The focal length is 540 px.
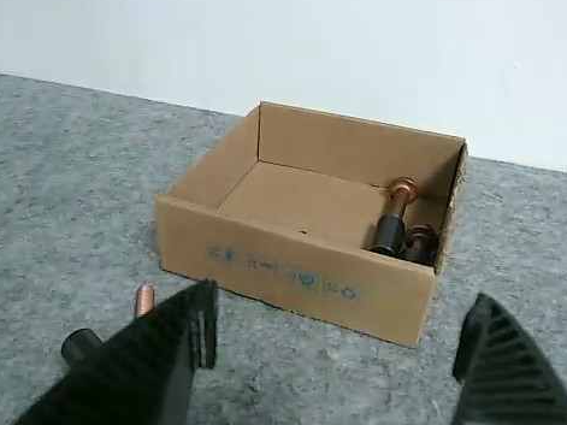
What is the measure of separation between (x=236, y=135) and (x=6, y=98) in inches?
11.47

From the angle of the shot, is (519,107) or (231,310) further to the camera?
(519,107)

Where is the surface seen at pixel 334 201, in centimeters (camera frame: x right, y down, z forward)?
(3.6, -0.8, 39.2)

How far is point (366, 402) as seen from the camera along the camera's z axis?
0.256m

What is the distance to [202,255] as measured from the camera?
0.305 meters

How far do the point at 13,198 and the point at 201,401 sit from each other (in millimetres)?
228

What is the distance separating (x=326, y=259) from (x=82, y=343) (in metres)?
0.125

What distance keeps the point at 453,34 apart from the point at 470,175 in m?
0.109

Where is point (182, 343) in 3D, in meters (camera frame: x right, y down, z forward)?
(-0.019, 0.025, 0.104)

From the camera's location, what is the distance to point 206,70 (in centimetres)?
50.5

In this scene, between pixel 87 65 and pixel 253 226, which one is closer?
pixel 253 226

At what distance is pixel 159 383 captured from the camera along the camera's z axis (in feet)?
0.301

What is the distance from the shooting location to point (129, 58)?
52.7 centimetres

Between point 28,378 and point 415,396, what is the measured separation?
0.601 ft

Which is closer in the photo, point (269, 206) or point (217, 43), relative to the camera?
point (269, 206)

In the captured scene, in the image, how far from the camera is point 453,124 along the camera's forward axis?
1.497ft

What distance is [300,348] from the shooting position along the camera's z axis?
280 millimetres

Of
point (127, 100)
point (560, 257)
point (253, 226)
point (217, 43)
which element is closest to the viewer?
point (253, 226)

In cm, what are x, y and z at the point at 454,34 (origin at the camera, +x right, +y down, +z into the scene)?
(13.1, -13.7, 41.9)

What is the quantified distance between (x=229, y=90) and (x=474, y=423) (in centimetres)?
45.3

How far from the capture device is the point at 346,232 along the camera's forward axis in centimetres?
36.2

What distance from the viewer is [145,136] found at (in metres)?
0.470

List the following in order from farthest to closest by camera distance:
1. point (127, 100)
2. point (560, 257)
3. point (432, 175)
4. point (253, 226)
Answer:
point (127, 100) > point (432, 175) > point (560, 257) > point (253, 226)
